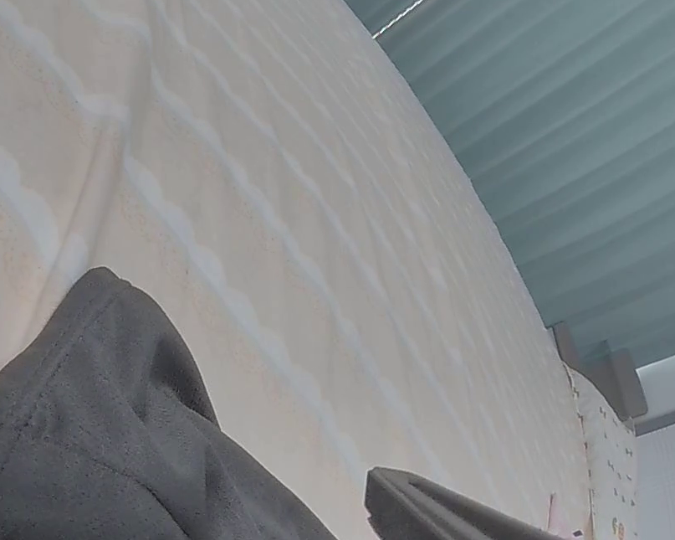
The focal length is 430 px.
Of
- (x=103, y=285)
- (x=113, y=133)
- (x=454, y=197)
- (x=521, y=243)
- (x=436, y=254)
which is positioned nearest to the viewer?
(x=103, y=285)

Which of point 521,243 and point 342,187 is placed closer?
point 342,187

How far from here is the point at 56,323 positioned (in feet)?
0.423

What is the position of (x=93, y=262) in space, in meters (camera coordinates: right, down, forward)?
(-0.098, -0.003, 0.157)

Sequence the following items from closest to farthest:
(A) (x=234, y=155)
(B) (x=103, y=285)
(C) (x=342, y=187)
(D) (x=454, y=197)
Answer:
1. (B) (x=103, y=285)
2. (A) (x=234, y=155)
3. (C) (x=342, y=187)
4. (D) (x=454, y=197)

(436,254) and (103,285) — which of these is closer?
(103,285)

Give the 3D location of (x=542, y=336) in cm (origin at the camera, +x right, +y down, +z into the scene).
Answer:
(60.4, 18.5, 129.9)

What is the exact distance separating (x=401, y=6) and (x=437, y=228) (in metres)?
1.041

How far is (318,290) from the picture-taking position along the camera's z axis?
0.302m

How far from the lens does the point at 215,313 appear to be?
0.211m

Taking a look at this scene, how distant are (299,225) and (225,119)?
93mm

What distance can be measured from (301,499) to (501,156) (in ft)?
5.046

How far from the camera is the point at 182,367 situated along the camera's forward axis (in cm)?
16.3

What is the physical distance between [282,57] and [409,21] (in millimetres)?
1109

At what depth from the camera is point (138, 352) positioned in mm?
148

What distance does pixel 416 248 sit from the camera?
534 millimetres

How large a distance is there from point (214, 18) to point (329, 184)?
193 millimetres

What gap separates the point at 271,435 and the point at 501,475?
0.425m

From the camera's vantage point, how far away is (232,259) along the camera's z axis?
240mm

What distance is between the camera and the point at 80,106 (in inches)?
7.24

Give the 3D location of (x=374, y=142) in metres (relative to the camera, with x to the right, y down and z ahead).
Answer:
(0.053, -0.165, 0.584)

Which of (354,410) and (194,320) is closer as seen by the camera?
(194,320)

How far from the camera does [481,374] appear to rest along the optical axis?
0.574 m
